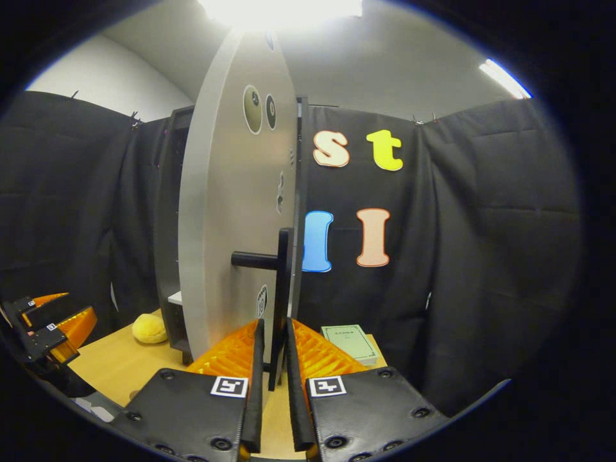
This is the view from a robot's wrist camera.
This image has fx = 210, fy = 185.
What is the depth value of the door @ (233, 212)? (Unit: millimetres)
Around 121 millimetres.

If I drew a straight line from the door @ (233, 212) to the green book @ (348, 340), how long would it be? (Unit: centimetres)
Around 65.5 centimetres.

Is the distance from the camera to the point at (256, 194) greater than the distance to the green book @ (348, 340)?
No.

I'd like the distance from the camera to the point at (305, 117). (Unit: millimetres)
Around 368 millimetres.

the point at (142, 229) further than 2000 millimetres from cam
No.

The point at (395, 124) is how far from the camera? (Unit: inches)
Around 34.5 inches.

